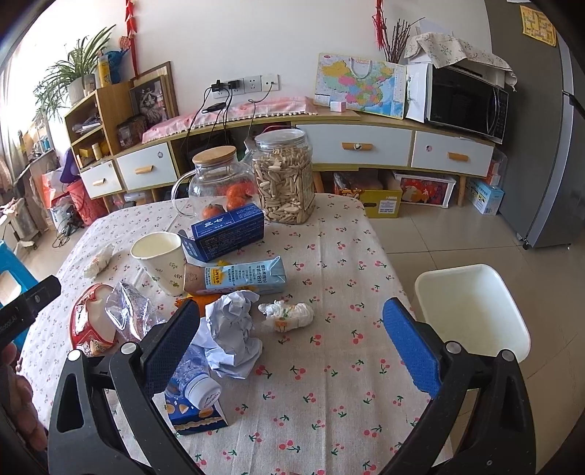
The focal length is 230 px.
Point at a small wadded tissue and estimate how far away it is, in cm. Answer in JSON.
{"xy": [288, 314], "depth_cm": 23.3}
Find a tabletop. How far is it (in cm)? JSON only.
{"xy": [329, 384], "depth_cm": 19.0}
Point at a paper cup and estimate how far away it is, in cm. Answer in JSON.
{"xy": [160, 263], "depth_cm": 24.8}
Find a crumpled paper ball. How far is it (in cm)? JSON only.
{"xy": [233, 336], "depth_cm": 18.5}
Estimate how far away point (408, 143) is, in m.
0.776
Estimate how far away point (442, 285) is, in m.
0.359
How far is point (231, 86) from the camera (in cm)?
87.8
